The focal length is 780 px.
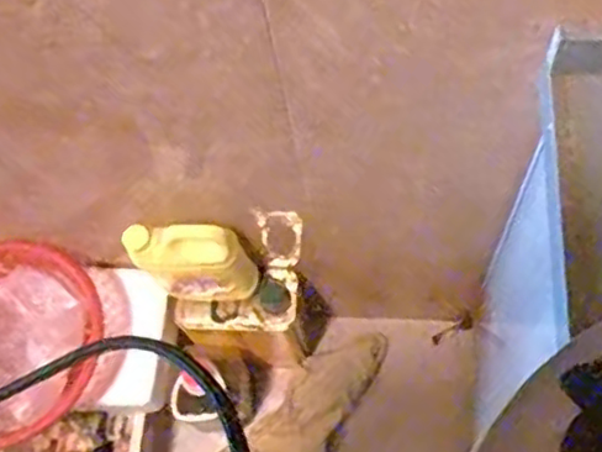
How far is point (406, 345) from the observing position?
1.292 m

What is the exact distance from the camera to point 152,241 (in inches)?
38.30

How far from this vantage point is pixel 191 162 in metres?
1.170

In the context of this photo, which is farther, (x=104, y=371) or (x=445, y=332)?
(x=445, y=332)

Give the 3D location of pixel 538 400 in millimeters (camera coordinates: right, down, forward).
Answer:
(136, 99, 441)

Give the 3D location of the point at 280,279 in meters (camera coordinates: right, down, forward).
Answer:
(-0.028, 0.076, 1.123)

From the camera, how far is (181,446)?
1.275m

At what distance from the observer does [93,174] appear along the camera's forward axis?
108.8 cm

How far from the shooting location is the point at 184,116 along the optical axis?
42.84 inches

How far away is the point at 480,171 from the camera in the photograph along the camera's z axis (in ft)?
4.129

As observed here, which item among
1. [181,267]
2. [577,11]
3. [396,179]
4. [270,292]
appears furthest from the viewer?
[396,179]

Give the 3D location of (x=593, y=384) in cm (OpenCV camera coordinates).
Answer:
(16.8, 9.1, 44.0)

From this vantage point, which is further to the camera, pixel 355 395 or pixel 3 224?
pixel 355 395

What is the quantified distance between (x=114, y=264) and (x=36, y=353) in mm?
194

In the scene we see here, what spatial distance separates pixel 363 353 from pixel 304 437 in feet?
0.531

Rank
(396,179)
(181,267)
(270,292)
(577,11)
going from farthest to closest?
(396,179), (270,292), (181,267), (577,11)

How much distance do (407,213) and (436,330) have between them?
0.204 meters

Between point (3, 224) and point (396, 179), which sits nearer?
point (3, 224)

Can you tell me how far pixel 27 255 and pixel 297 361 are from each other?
45.7 centimetres

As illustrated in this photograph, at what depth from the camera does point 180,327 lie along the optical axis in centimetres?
114.0

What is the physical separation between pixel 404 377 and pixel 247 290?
33.9 centimetres

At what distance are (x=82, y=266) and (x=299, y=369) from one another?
38.3 centimetres

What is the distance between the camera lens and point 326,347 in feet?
4.291
